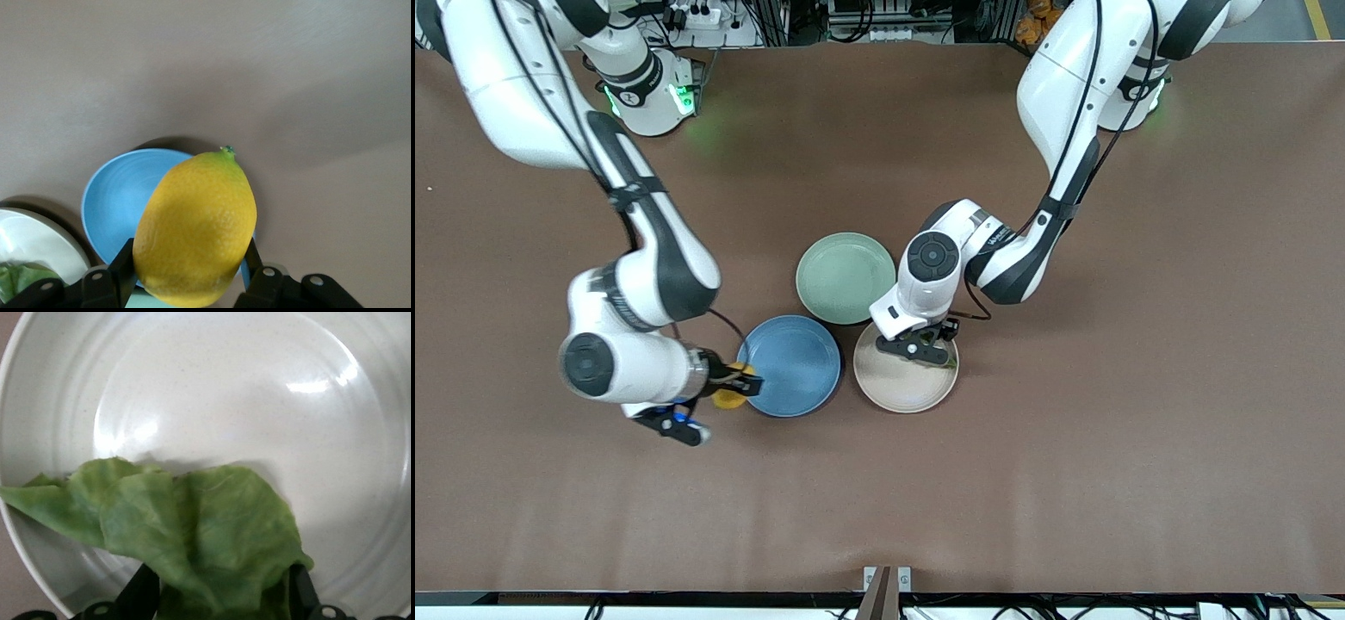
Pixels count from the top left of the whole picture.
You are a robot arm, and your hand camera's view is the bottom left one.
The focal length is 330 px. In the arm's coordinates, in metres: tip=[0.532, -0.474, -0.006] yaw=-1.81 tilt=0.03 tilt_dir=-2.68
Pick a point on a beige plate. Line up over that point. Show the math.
Beige plate: at (309, 385)
Where the gripper would land: (223, 587)
Gap right in the image ≈ 0.041 m
Gap up in the image ≈ 0.098 m
Image right, in the arm's axes = (cos(yaw), sin(yaw)) = (cos(-1.81), sin(-1.81)) = (-0.237, -0.972)
Image up, in the arm's axes = (-sin(yaw), cos(yaw)) = (0.972, -0.237)
Move = gap right * image right + gap up * image up = 0.041 * (-0.237, -0.972) + 0.098 * (0.972, -0.237) = (0.086, -0.063) m
New position = tip + move = (0.532, -0.474) + (0.086, -0.063) = (0.618, -0.537) m
Distance to move = sqrt(0.086^2 + (-0.063)^2) = 0.107 m
Lined up to begin with (within 0.02 m)? 0.107 >= 0.02, so no
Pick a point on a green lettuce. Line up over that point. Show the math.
Green lettuce: at (199, 533)
Where the gripper would land: (223, 587)
Gap right in the image ≈ -0.007 m
Gap up in the image ≈ 0.040 m
Image right, in the arm's axes = (cos(yaw), sin(yaw)) = (cos(-1.81), sin(-1.81)) = (-0.237, -0.972)
Image up, in the arm's axes = (-sin(yaw), cos(yaw)) = (0.972, -0.237)
Move = gap right * image right + gap up * image up = -0.007 * (-0.237, -0.972) + 0.040 * (0.972, -0.237) = (0.041, -0.003) m
New position = tip + move = (0.532, -0.474) + (0.041, -0.003) = (0.573, -0.477) m
Distance to move = sqrt(0.041^2 + (-0.003)^2) = 0.041 m
Lined up to begin with (within 0.02 m)? 0.041 >= 0.02, so no
